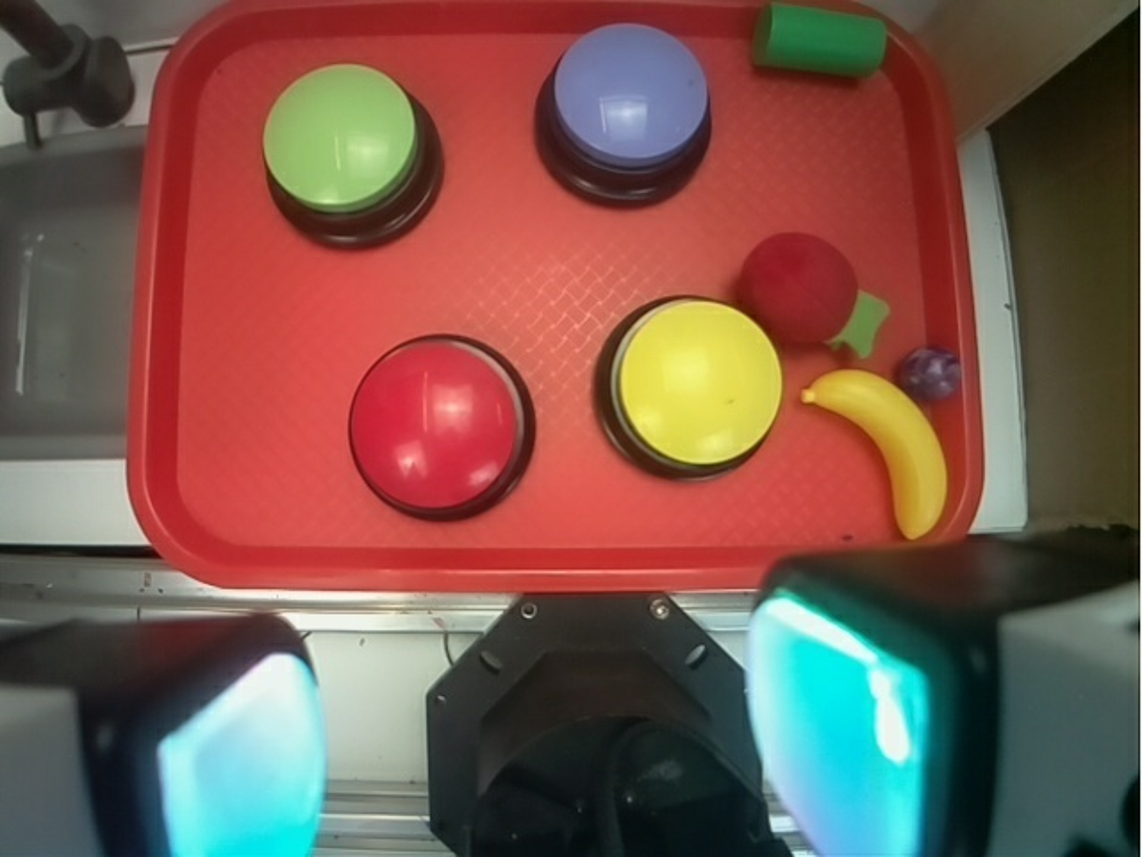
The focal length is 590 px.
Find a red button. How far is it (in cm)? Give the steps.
Location: (436, 425)
Edges: (348, 428), (532, 428)
Span in the image = 532 - 348 = 184 px
True span: about 7.7 cm
Depth = focal length * true span / span in the image = 590 * 7.7 / 184 = 24.7 cm
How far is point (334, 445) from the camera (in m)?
0.274
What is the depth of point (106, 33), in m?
0.279
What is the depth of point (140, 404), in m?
0.259
